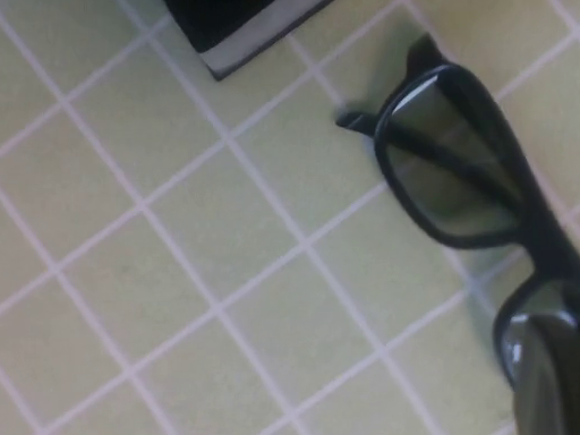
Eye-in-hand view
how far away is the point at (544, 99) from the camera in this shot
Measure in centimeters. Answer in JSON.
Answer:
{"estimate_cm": 25.1}
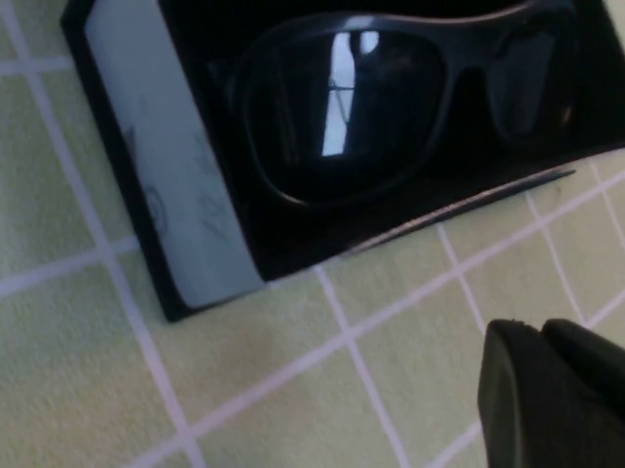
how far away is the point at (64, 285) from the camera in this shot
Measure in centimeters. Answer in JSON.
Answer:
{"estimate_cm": 11.2}
